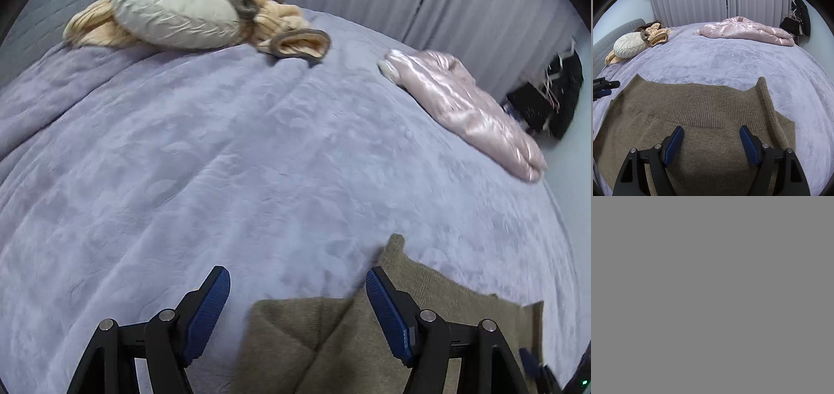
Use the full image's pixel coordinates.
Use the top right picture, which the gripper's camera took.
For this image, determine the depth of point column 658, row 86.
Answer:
Around 7.0 inches
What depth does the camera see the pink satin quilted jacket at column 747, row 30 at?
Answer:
Around 13.2 inches
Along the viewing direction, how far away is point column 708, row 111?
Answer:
Around 5.0 inches
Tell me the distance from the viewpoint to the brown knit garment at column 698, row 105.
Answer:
Around 5.3 inches
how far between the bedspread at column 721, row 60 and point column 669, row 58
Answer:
Around 7.3 inches
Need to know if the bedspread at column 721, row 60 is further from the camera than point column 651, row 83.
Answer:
Yep
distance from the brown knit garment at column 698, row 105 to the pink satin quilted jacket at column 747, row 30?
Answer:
Around 16.9 inches
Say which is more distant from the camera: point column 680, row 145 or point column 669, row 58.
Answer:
Point column 669, row 58
